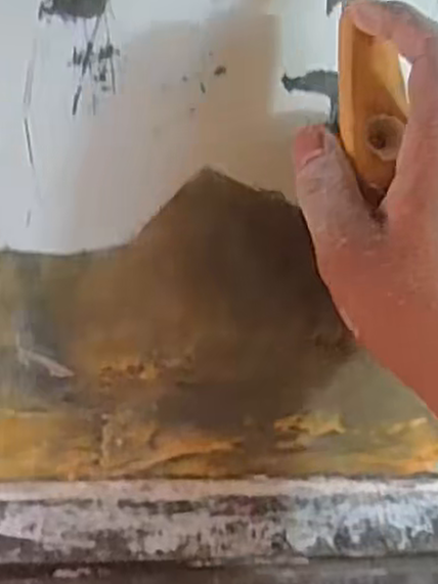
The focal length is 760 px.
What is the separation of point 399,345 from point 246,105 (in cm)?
12.4

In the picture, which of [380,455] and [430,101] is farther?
[380,455]

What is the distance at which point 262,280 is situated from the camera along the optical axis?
0.34m

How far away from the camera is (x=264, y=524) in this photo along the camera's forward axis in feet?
1.19

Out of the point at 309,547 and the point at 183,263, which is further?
the point at 309,547

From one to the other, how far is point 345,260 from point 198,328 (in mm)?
87

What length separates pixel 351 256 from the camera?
0.28 metres

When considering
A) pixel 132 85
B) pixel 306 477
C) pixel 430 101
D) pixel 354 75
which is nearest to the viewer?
pixel 430 101

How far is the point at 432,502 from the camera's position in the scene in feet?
1.23

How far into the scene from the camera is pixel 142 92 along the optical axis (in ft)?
1.04

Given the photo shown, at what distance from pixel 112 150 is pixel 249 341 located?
0.10m

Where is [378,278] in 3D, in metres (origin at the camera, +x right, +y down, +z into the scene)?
(0.056, -0.005, 0.269)

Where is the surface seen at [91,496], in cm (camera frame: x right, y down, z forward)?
(-5.7, 9.1, 34.8)

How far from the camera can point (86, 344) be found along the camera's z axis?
1.088 ft

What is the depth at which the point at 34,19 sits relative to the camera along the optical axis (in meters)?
0.30

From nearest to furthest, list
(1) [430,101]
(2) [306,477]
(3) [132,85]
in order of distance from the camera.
(1) [430,101] < (3) [132,85] < (2) [306,477]

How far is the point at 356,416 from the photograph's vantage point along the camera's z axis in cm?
35.8

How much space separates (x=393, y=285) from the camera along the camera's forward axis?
26.7 cm

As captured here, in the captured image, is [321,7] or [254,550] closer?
[321,7]

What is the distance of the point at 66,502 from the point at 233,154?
0.17 metres

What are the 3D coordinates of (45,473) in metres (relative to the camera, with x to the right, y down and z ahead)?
(-0.076, 0.079, 0.341)

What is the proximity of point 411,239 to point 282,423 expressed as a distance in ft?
0.41

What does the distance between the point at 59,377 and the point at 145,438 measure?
0.05 meters
